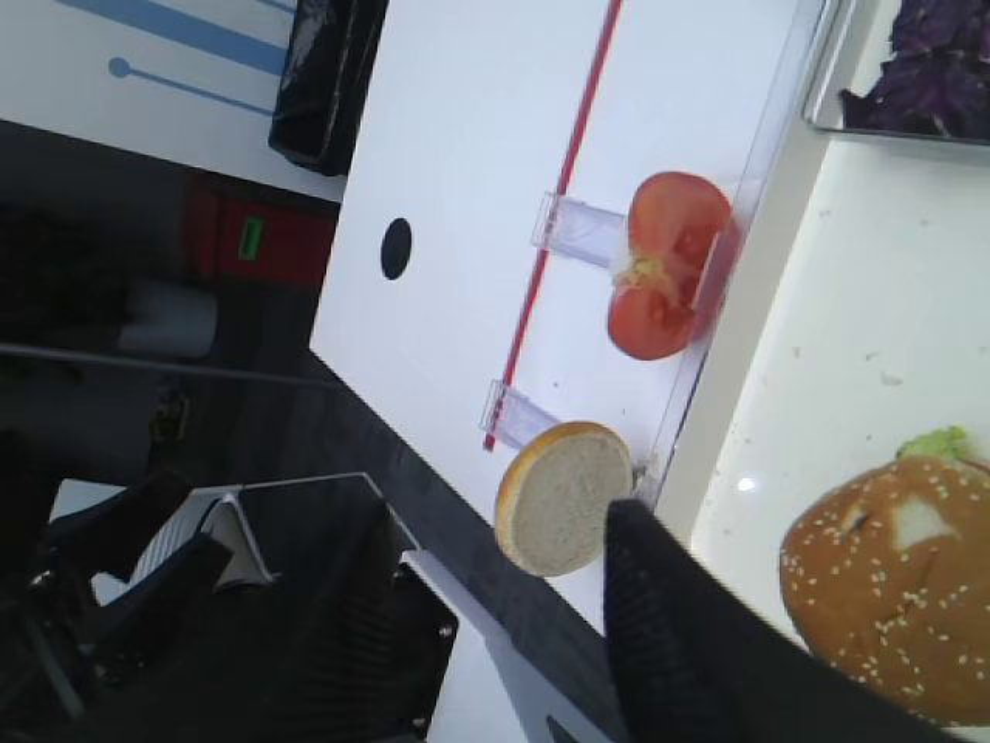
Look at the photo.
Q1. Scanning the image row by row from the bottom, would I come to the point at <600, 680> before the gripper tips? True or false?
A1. true

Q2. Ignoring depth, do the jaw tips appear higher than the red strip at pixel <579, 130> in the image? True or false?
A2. false

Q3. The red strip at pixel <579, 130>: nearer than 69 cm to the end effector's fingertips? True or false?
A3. true

